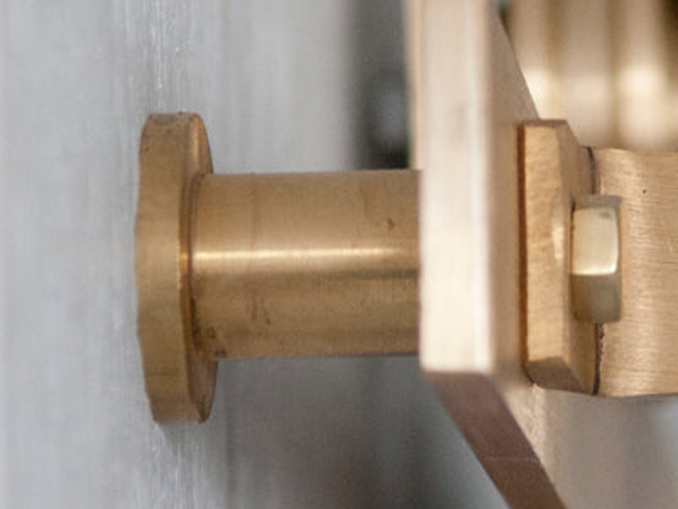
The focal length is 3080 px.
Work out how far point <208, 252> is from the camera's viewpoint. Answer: 32.2 centimeters
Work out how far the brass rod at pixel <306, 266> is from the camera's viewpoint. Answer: 32.5 centimeters
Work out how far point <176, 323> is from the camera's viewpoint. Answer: 31.8 centimeters
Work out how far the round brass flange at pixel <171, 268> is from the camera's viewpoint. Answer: 31.8 centimeters
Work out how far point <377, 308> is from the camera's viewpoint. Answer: 32.7 centimeters
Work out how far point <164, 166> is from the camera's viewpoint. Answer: 32.2 centimeters
